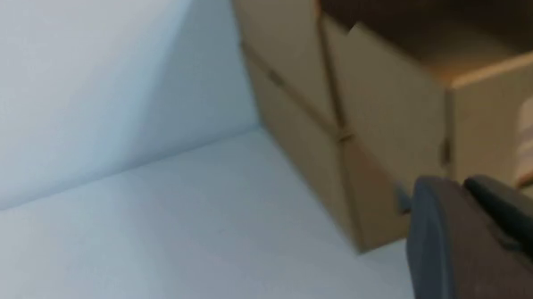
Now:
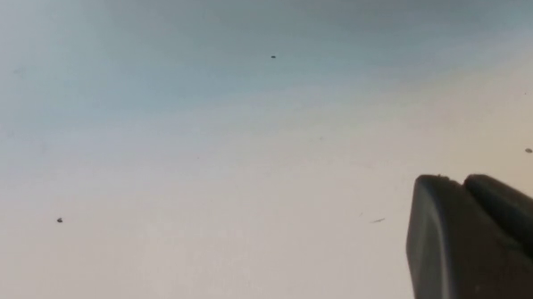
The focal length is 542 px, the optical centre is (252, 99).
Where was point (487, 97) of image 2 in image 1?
out of view
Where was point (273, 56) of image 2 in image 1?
out of view
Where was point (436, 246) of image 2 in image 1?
on the gripper
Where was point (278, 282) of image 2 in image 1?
out of view
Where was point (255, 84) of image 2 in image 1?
out of view
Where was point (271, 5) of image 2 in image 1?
out of view
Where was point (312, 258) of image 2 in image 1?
out of view
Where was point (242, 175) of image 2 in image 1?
out of view
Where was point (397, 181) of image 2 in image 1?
out of view
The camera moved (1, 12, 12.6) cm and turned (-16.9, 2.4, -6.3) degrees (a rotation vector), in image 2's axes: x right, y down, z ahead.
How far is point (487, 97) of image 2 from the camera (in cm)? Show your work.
In image 1: out of view, so can't triangulate
Depth by eye ≈ 26.9 cm
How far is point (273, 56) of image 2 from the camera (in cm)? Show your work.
In image 1: out of view, so can't triangulate
Depth by eye ≈ 30.9 cm
